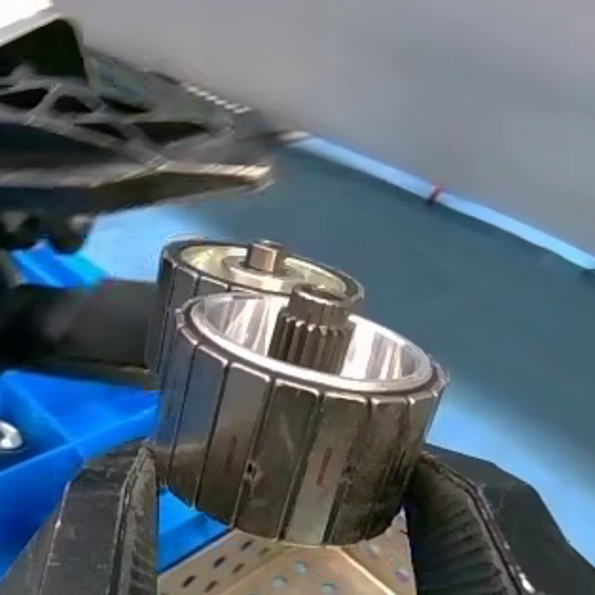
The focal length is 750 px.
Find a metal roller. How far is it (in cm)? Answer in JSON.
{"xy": [300, 408], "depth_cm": 8.1}
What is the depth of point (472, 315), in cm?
49.1
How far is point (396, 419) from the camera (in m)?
0.08
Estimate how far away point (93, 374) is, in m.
0.17
